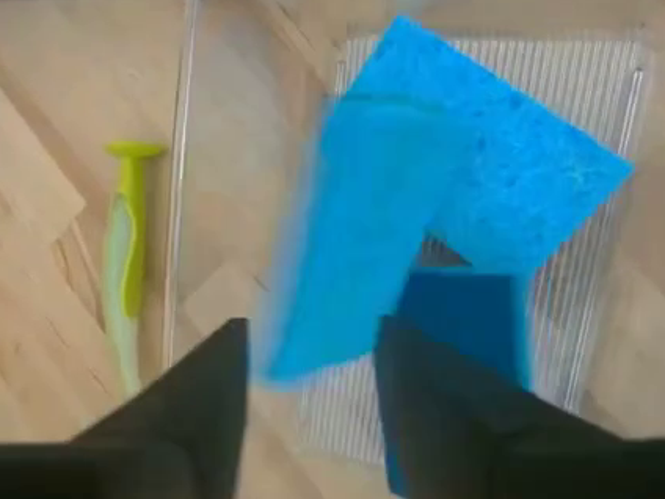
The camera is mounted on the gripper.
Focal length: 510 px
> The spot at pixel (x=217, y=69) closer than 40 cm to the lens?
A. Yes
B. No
A.
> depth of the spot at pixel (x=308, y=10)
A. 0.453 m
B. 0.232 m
B.
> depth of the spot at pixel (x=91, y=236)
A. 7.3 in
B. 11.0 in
B.
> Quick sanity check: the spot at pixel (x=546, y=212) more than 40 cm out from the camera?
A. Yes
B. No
B.
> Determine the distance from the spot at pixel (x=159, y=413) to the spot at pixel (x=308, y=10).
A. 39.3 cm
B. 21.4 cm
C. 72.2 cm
B.
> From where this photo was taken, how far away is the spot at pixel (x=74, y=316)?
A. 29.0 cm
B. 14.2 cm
A.
